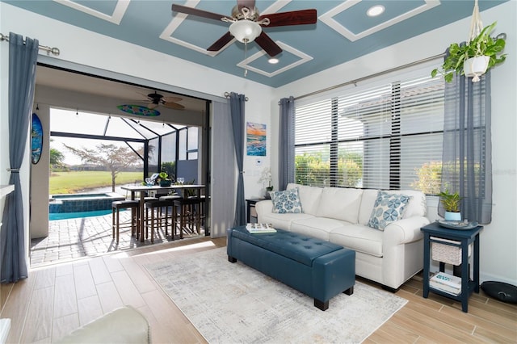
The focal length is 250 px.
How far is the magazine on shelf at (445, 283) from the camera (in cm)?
235.2
